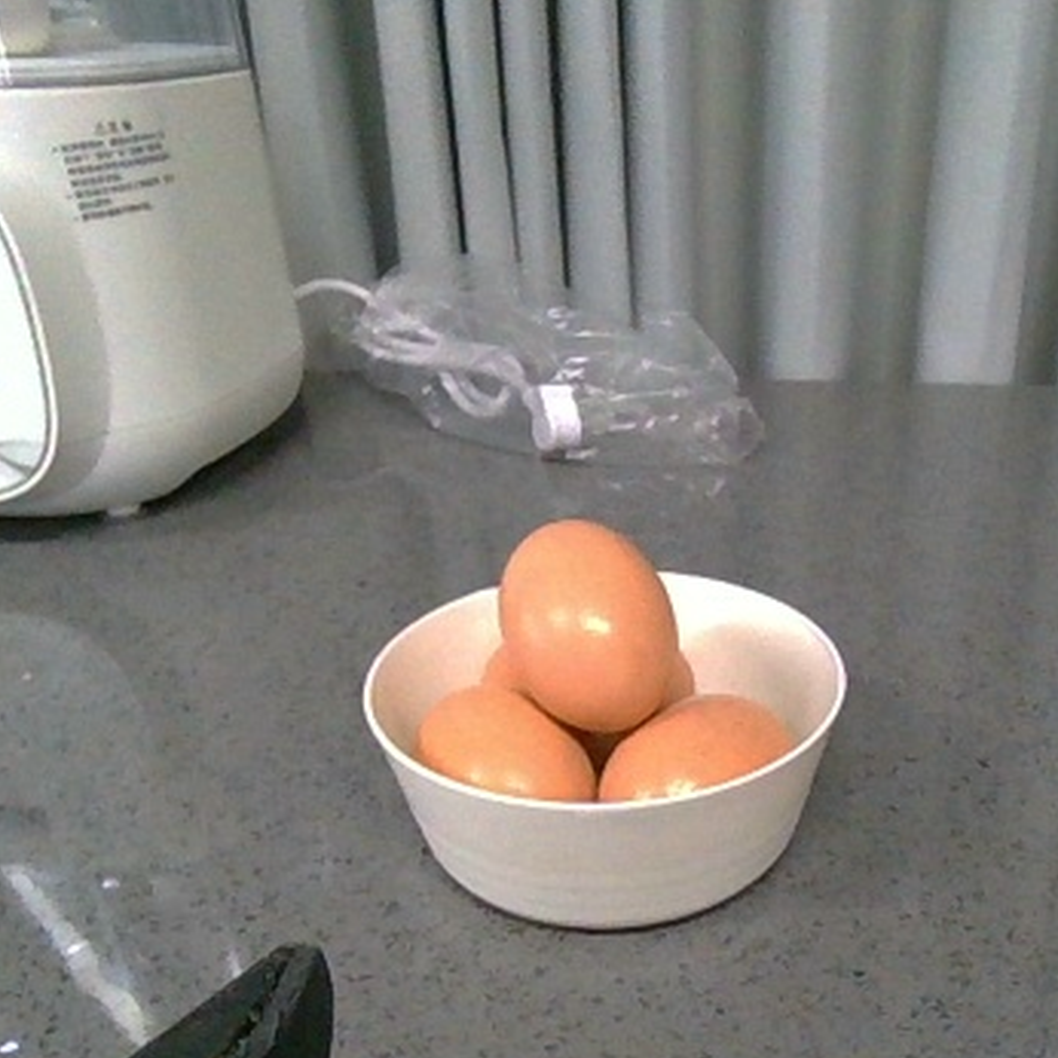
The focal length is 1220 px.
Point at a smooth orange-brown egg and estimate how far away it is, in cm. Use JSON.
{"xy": [490, 738], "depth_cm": 28.8}
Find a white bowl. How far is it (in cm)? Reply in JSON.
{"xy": [585, 866], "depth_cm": 27.2}
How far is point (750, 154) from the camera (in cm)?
68.7
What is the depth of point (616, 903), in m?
0.282
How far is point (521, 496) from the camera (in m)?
0.548
